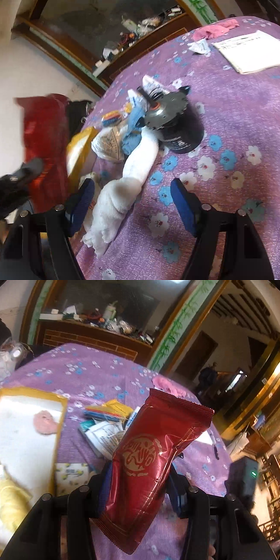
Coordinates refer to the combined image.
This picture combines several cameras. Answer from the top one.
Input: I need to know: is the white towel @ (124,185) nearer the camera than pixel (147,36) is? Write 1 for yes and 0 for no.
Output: 1
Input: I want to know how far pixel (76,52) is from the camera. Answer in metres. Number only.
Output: 1.194
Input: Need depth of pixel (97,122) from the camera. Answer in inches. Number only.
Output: 18.0
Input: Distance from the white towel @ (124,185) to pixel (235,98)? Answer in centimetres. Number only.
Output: 18.2
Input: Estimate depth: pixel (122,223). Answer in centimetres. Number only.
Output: 14.7
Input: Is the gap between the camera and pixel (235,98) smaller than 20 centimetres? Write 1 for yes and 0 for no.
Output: 1
